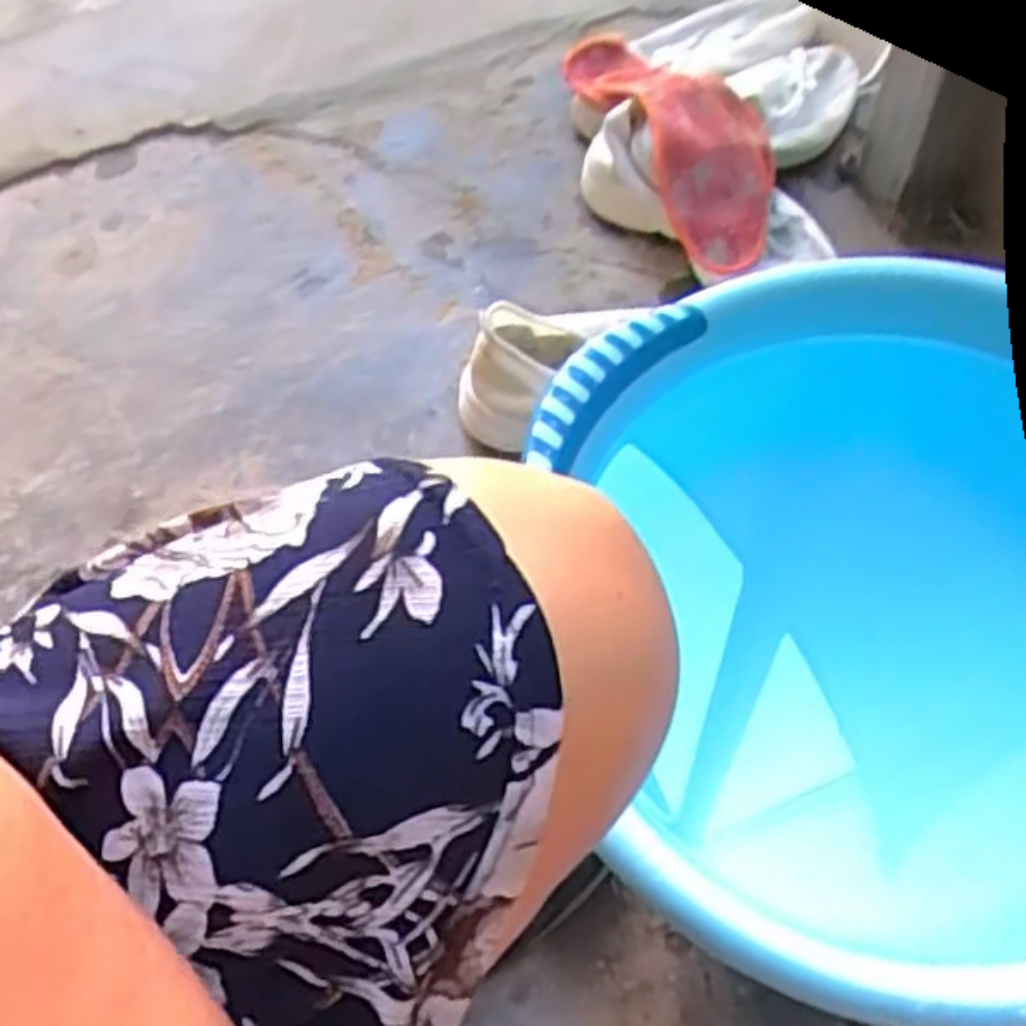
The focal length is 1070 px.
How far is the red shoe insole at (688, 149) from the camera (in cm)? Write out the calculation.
Opposite edges: (598, 34), (757, 262)
Physical size ≈ 22.1 cm
Apparent size = √((757 - 598)² + (262 - 34)²) = 278 px
Depth = focal length × physical size / apparent size = 1070 × 22.1 / 278 = 85.1 cm
